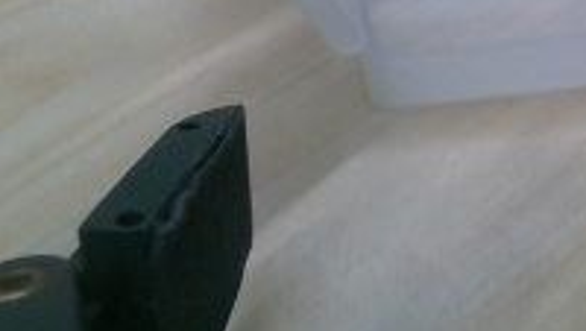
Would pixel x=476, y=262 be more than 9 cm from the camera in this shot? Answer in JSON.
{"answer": true}
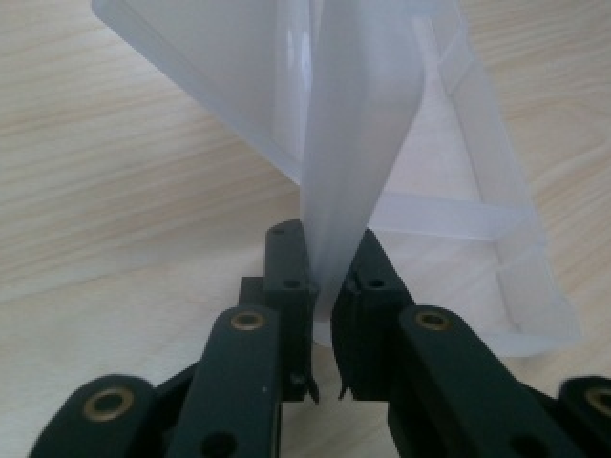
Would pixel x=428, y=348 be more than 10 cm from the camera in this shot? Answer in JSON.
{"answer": false}
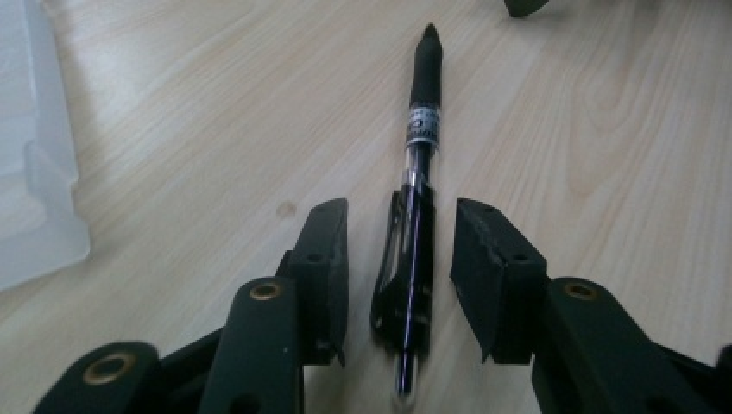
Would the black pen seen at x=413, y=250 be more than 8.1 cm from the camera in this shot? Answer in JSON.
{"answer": true}
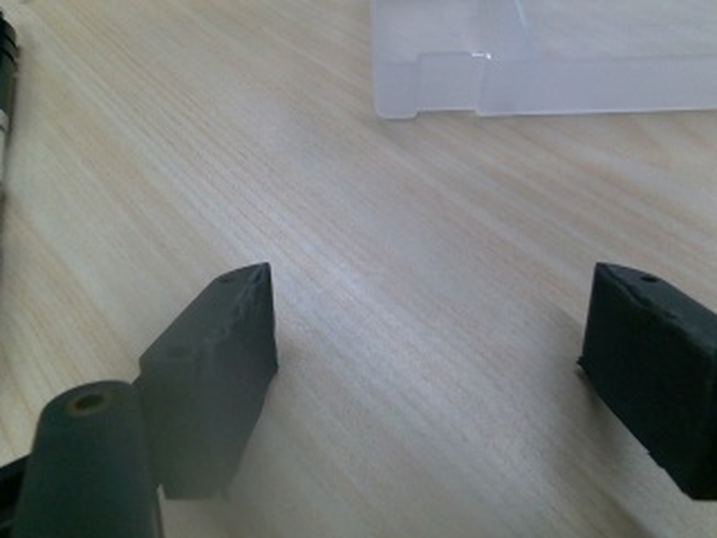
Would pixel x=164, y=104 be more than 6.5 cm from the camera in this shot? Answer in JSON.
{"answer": true}
